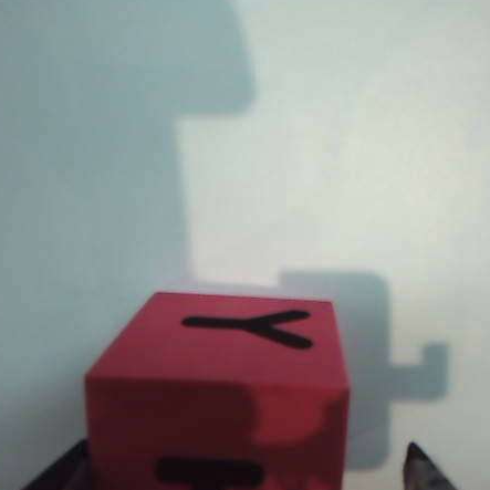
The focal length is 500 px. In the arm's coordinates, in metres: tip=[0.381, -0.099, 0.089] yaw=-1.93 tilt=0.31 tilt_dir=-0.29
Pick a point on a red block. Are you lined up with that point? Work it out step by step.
Red block: at (218, 392)
Spot straight below the gripper: (246, 461)
Offset right in the picture ≈ -0.005 m
Offset up in the picture ≈ 0.015 m
Picture right, in the arm's axes = (cos(yaw), sin(yaw)) = (cos(-1.93), sin(-1.93)) = (-0.352, -0.936)
Picture up, in the arm's axes = (-sin(yaw), cos(yaw)) = (0.936, -0.352)
Move = offset right × picture right + offset up × picture up = -0.005 × (-0.352, -0.936) + 0.015 × (0.936, -0.352) = (0.016, -0.001) m
Goal = tip + move = (0.381, -0.099) + (0.016, -0.001) = (0.397, -0.100) m
Distance to move = √(0.016² + (-0.001)²) = 0.016 m
Lined up (within 0.02 m)? 0.016 < 0.02, so yes
